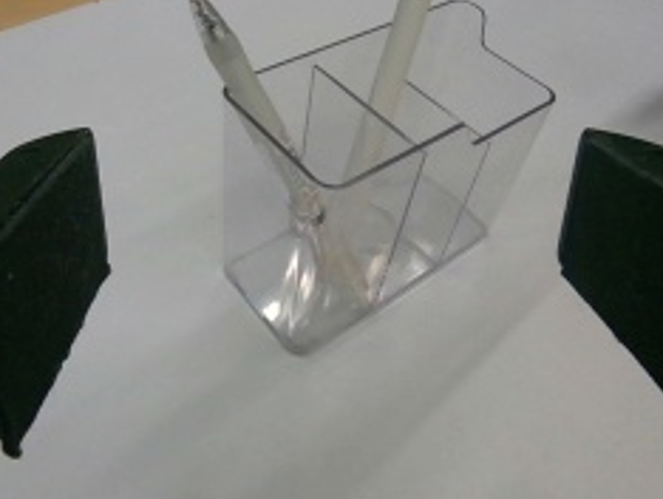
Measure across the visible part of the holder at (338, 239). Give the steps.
Physical size ≈ 14.8 cm
Edge pixels: (225, 252), (508, 64)
Size in pixels = √((508 − 225)² + (252 − 64)²) = 340 px
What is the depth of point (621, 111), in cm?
39.6
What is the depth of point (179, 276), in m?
0.282
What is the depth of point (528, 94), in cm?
26.1
